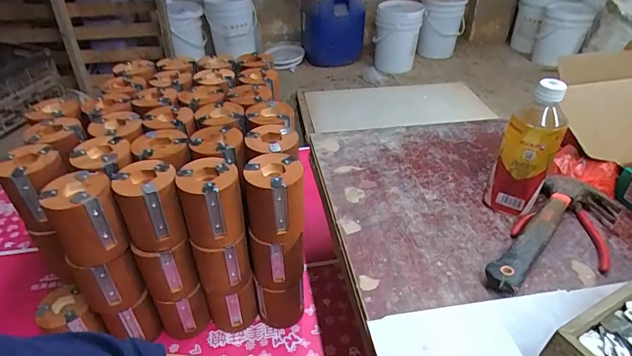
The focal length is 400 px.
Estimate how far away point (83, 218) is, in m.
0.487
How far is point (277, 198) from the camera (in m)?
0.522
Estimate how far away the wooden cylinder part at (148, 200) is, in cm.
54.6
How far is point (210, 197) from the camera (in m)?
0.518
